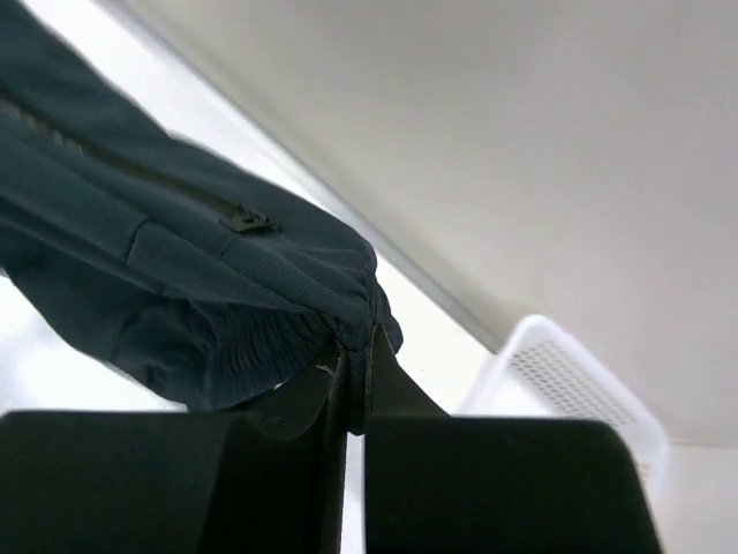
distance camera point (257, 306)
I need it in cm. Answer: 16.4
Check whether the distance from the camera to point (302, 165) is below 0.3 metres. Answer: no
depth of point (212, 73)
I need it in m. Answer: 0.579
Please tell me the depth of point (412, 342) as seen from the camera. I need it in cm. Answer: 58.7
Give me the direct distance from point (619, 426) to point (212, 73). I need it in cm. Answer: 70.1
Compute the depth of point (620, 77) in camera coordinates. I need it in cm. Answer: 29.8
